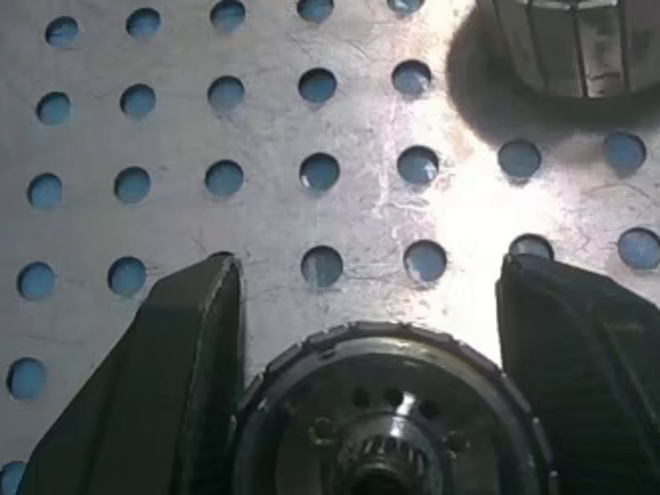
the point at column 441, row 246 depth (from camera) = 0.118 metres
the point at column 655, row 166 camera distance = 0.118 metres
closer one (the point at column 617, row 384, the point at column 54, row 290) = The point at column 617, row 384
dist the point at column 655, row 166 to the point at column 441, row 246 = 0.034 metres
dist the point at column 617, row 384 to the point at column 487, row 42 = 0.072 metres
depth at the point at column 487, row 42 = 0.129 metres
